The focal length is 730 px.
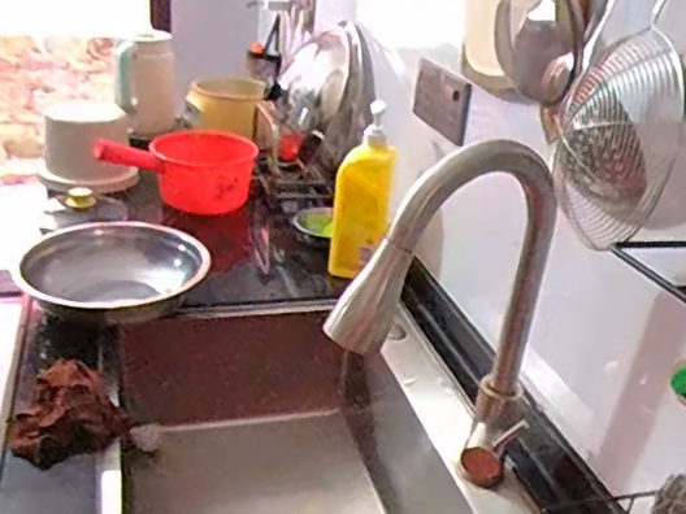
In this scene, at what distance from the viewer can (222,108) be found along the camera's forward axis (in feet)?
5.296

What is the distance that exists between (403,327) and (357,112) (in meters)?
0.520

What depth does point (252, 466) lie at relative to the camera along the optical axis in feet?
3.894

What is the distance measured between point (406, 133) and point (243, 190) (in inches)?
14.93

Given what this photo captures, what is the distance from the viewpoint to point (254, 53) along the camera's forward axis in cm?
201.4

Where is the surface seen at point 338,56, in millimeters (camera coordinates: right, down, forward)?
(-9, -398, 1454)

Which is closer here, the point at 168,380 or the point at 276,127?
the point at 168,380

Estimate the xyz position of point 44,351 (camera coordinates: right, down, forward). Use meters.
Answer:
(-0.402, 0.127, 0.987)

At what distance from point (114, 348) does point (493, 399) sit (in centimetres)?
52.3

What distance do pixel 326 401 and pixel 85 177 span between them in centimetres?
63.5

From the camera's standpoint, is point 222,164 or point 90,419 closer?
point 90,419

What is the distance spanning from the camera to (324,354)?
3.745 feet

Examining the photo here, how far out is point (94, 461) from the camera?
0.793m

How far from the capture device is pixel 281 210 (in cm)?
154.7

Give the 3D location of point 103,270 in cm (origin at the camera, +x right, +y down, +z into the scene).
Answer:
(-35.7, 2.0, 109.1)

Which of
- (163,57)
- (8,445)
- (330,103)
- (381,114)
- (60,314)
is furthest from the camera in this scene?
(163,57)

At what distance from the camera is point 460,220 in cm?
105.4

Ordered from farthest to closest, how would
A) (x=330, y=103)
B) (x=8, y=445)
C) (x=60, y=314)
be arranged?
(x=330, y=103), (x=60, y=314), (x=8, y=445)

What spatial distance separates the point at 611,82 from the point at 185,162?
0.895 meters

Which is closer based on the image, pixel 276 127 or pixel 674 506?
pixel 674 506

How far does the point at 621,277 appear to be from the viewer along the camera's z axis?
68.7cm

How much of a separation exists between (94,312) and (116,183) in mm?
491

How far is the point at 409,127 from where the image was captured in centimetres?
113.1
